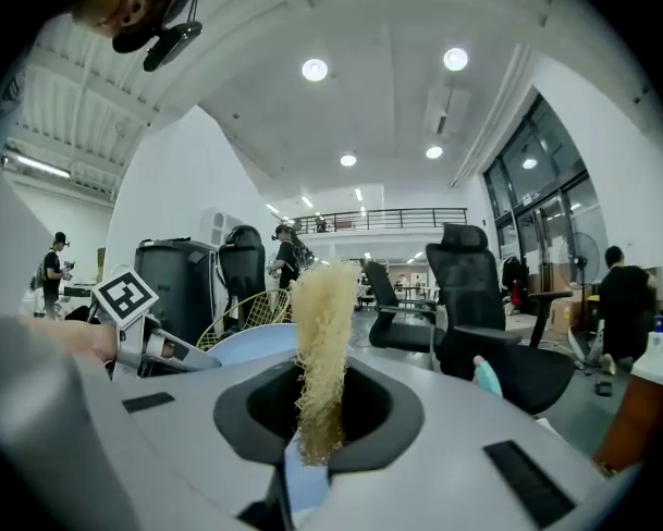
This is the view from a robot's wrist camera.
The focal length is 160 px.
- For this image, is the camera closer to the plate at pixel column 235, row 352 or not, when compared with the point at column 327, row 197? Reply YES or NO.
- YES
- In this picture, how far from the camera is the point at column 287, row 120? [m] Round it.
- 3.76 meters
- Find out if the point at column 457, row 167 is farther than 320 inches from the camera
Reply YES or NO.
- NO
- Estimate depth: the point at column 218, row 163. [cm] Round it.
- 230 centimeters
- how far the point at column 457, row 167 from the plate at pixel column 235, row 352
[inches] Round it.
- 261 inches
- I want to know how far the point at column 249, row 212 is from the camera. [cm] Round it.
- 327 centimeters
